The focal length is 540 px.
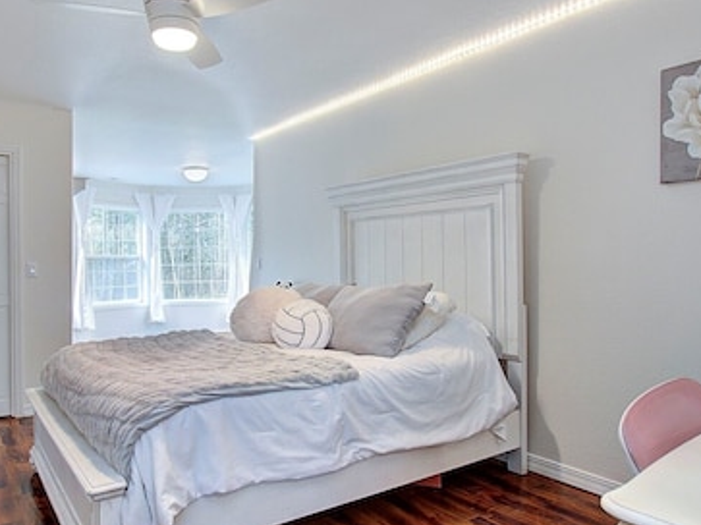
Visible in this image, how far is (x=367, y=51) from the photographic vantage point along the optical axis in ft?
10.7

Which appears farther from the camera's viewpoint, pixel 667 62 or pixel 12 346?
pixel 12 346

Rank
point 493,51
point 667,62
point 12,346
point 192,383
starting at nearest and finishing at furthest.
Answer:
point 192,383 < point 667,62 < point 493,51 < point 12,346

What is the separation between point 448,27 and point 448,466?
7.46ft

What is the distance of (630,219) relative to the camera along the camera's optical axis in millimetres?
2652

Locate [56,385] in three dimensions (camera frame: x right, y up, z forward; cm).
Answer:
(-139, -58, 246)

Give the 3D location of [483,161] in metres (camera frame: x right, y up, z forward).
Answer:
(0.71, 0.55, 3.02)

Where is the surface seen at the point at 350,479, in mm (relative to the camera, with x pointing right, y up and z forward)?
(-6, -923, 2283)

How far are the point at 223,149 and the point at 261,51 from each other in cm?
281

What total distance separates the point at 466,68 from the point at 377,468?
7.79 ft

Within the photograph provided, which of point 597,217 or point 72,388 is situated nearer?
point 72,388

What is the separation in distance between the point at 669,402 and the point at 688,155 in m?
1.41

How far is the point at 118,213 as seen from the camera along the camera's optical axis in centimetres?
785

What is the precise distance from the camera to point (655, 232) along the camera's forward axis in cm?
257

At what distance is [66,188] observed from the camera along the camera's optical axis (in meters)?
4.26

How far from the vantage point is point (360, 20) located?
2.82m

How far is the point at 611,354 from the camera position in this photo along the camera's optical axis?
2.71 metres

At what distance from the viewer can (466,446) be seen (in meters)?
2.74

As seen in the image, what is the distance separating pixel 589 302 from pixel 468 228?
2.48 feet

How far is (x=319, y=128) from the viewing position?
458 cm

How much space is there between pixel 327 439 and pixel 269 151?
3596 millimetres

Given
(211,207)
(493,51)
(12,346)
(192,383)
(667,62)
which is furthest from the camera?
(211,207)

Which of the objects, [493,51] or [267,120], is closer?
[493,51]
